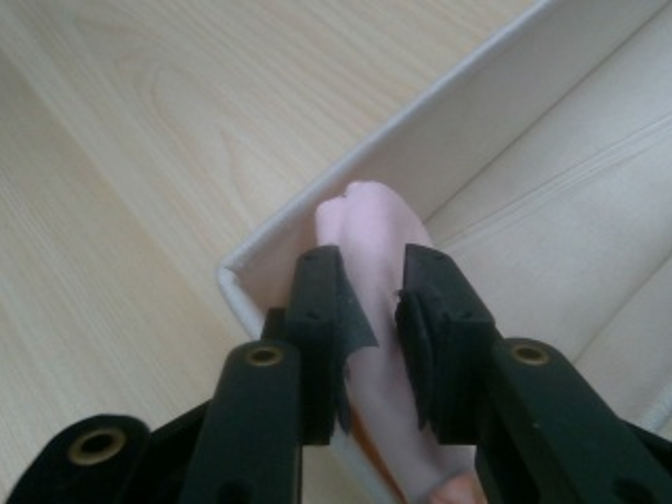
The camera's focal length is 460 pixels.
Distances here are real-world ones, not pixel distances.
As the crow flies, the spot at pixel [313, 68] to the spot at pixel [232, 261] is 0.201 m.
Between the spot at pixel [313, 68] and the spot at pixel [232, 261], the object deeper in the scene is the spot at pixel [313, 68].
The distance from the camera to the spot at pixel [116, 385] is 0.212 m.
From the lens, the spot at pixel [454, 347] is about 0.073 m away.
